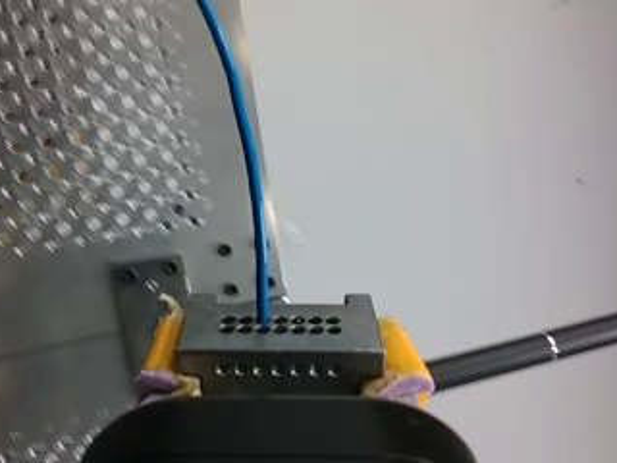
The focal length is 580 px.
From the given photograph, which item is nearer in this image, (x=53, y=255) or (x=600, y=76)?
(x=53, y=255)

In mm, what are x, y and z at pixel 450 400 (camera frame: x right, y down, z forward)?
(127, 152, 528)

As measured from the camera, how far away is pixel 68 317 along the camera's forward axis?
40.1 centimetres

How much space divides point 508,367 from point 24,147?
1.467 ft

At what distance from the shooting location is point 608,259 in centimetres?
57.6

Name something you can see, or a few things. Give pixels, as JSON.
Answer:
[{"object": "small stiff connector", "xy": [278, 342]}]

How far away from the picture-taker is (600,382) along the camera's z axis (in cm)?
57.6

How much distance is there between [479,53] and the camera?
0.522m

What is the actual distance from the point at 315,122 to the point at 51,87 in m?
0.200

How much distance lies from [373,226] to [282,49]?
0.534ft

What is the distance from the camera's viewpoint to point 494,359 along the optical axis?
1.783ft

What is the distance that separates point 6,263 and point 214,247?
0.471ft

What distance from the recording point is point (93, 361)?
408 millimetres

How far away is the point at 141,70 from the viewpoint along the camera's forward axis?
0.409 m

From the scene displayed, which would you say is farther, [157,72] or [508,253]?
[508,253]

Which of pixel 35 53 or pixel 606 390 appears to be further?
pixel 606 390

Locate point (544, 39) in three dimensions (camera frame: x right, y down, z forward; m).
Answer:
(0.212, -0.172, 0.544)

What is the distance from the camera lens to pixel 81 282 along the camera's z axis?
0.403 meters
